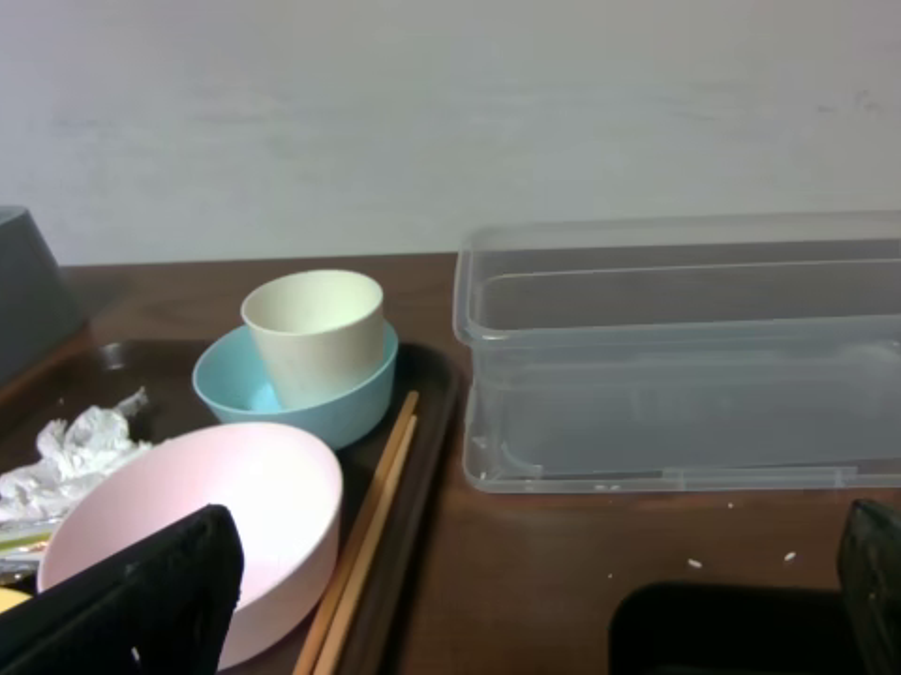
Would the small white cup near (314, 310) be on the left or right hand side of a person looking over the camera's shoulder?
(A) left
(B) right
(A) left
Would cropping away the left half of the photo leave the part of the light blue bowl near (229, 381) in it?
(A) yes
(B) no
(B) no
